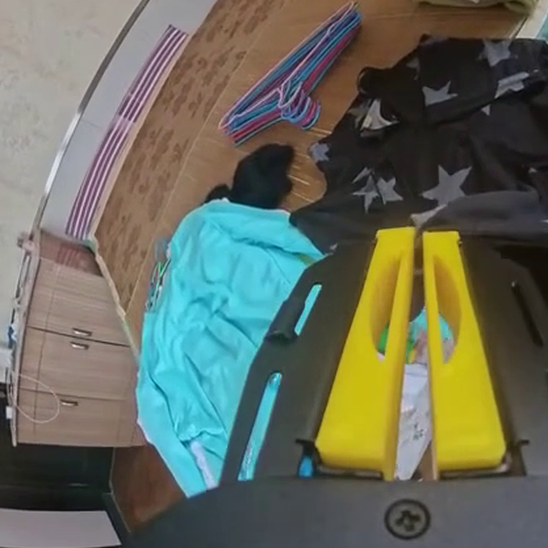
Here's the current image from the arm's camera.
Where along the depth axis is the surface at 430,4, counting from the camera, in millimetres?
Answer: 661
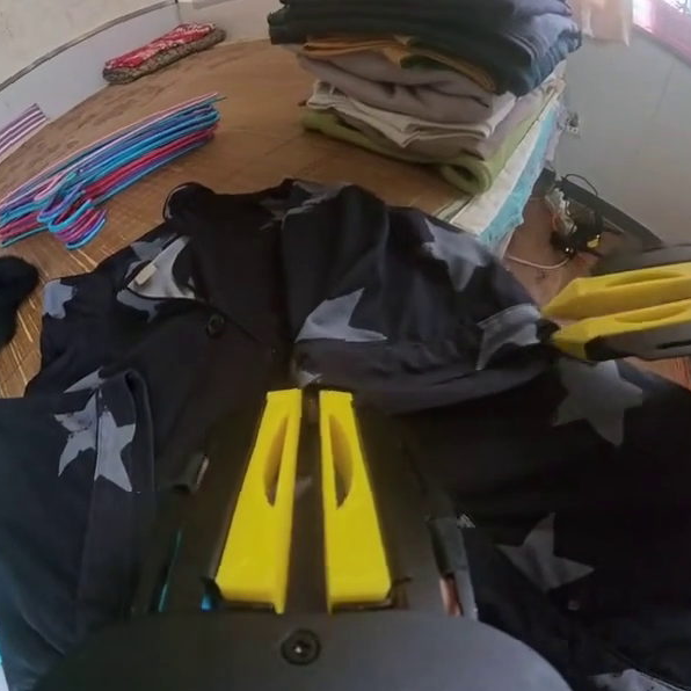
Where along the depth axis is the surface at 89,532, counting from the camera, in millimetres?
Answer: 144
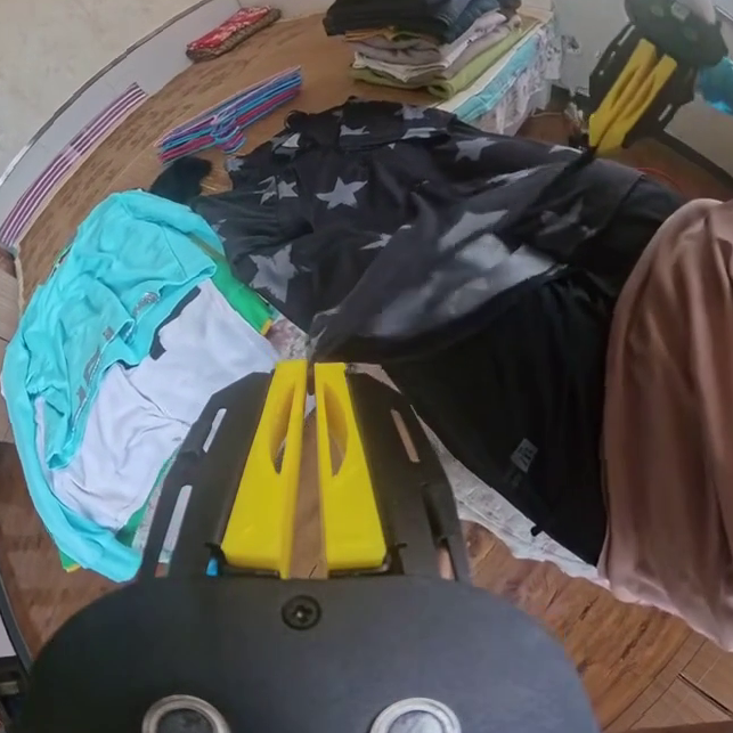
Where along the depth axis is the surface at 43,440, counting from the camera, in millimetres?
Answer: 377
